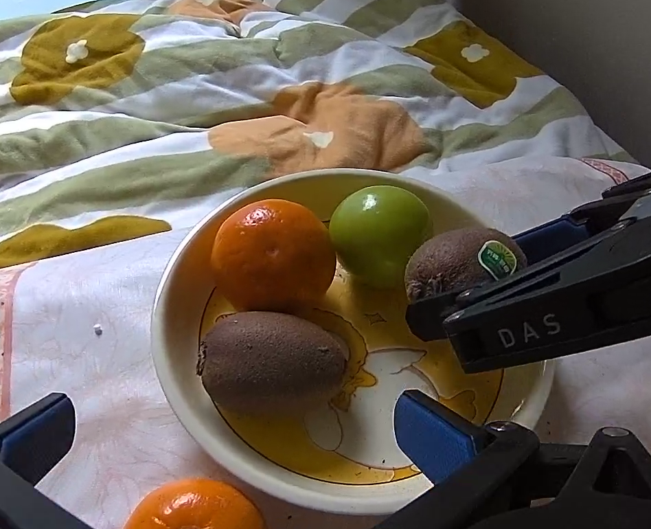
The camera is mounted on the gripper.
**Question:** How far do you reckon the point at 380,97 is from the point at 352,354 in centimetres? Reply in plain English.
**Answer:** The distance is about 54.3 centimetres.

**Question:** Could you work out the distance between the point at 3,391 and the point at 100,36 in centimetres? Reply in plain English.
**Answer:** The distance is about 74.4 centimetres.

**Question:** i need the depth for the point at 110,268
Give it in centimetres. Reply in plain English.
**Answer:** Looks like 30.1 centimetres.

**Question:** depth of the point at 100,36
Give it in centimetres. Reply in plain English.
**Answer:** About 77.0 centimetres.

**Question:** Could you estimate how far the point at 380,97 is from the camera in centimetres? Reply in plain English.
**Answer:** Looks like 71.7 centimetres.

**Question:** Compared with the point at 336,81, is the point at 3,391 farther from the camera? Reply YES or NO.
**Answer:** NO

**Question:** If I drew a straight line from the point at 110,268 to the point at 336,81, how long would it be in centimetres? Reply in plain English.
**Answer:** My estimate is 55.5 centimetres.

